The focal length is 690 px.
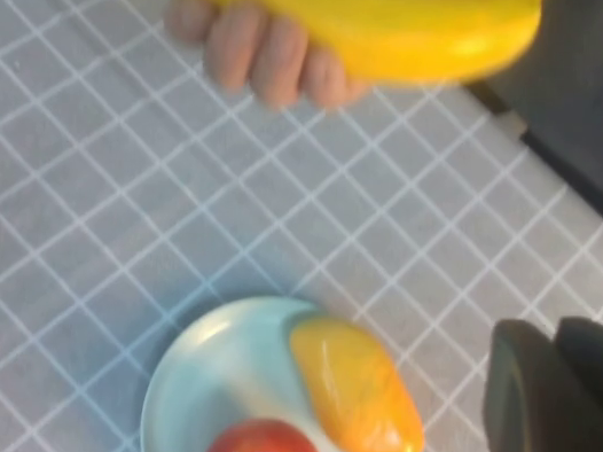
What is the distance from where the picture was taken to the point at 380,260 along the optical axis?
572 millimetres

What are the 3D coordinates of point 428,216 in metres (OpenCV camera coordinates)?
(0.110, -0.008, 0.603)

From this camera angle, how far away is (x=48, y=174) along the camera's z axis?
50.0 centimetres

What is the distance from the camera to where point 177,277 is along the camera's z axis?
1.660 feet

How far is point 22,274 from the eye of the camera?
0.469 meters

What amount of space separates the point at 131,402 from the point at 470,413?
26.8 cm

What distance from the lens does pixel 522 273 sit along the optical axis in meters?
0.616

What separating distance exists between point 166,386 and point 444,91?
14.80 inches

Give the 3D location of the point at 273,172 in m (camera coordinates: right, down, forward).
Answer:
(-0.023, -0.044, 0.564)

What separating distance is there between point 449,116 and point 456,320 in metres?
0.193

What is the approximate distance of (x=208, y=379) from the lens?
47.9 cm

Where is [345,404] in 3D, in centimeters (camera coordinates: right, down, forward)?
(2.9, 11.9, 46.0)

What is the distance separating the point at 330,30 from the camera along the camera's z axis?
219 millimetres

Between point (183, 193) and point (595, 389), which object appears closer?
point (595, 389)

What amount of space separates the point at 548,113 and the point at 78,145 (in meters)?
0.406

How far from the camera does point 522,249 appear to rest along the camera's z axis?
62.5 cm

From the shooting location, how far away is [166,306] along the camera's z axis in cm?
49.6

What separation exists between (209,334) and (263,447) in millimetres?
102

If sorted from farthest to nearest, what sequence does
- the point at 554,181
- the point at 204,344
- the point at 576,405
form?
1. the point at 554,181
2. the point at 204,344
3. the point at 576,405

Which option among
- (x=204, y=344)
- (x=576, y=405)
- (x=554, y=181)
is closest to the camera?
(x=576, y=405)

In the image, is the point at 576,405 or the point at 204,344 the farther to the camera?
the point at 204,344

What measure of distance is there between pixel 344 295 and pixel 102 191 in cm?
20.3

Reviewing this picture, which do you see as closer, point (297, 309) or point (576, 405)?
point (576, 405)
